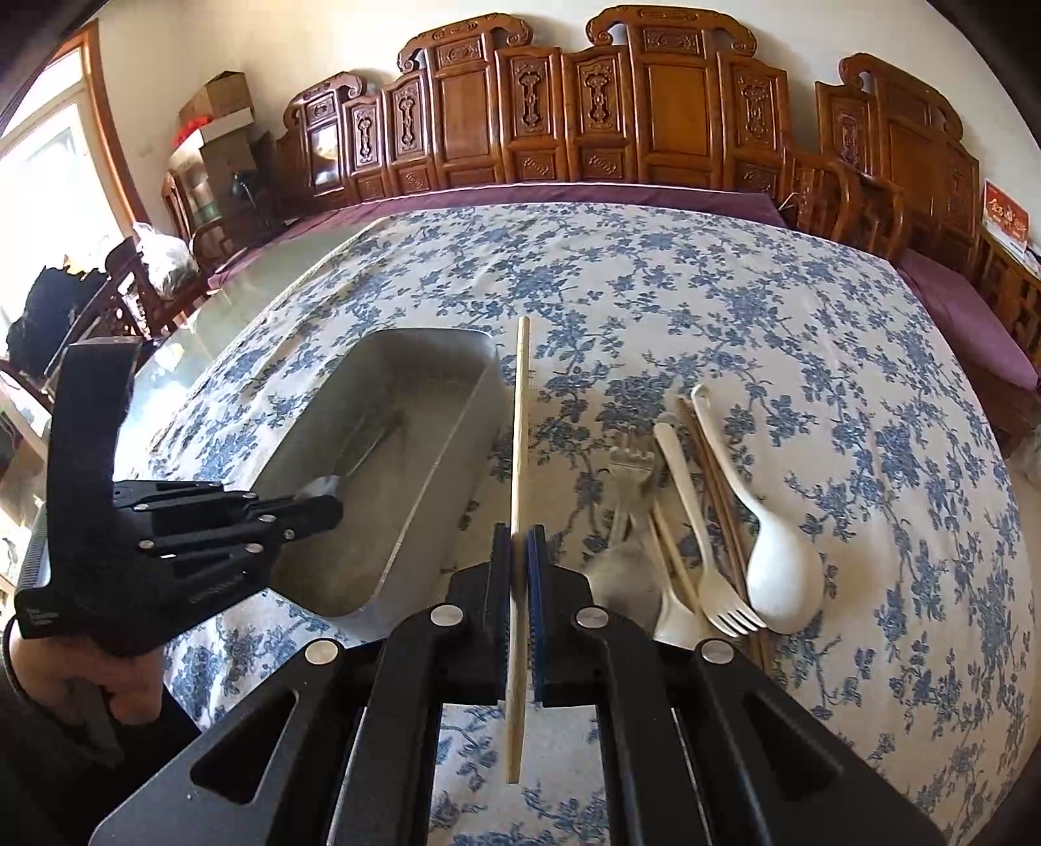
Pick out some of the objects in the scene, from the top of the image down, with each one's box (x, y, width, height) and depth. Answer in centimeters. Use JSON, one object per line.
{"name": "carved wooden chair", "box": [189, 210, 86, 67], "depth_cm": 122.2}
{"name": "grey metal tray", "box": [254, 329, 252, 310], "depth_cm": 30.0}
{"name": "white plastic spoon", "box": [691, 383, 133, 251], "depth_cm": 16.2}
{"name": "white plastic fork", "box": [654, 422, 112, 215], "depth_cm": 17.8}
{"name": "metal fork", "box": [608, 426, 47, 120], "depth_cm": 23.6}

